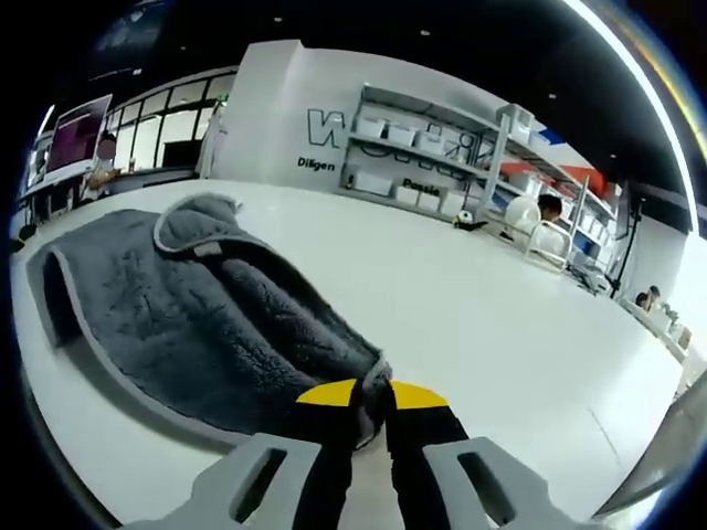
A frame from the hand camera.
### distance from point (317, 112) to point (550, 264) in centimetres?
277 cm.

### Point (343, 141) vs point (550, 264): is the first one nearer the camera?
No.

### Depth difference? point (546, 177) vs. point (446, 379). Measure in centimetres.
233 cm.

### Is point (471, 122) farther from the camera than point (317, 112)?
No.

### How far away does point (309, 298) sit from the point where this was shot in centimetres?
17 cm.

